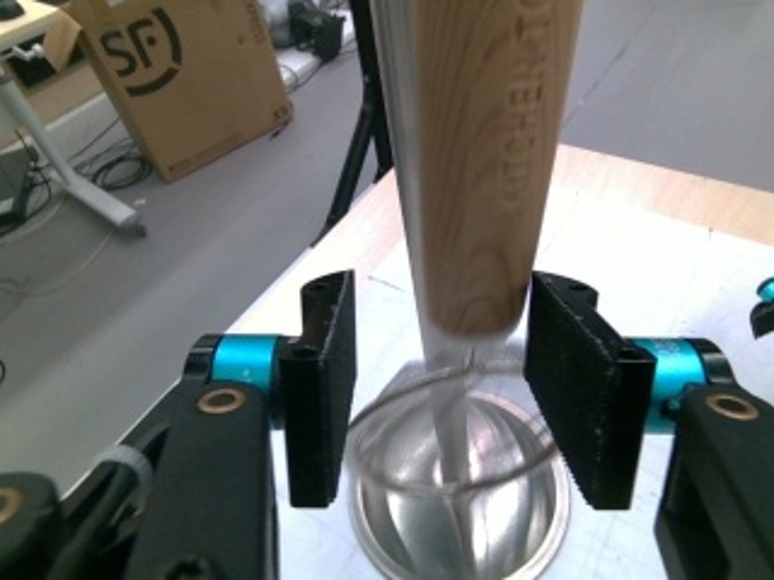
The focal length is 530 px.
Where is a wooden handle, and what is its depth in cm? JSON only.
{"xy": [497, 44], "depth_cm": 7.3}
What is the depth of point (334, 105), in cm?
190.2
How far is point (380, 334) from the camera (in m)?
0.449
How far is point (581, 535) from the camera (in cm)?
32.8
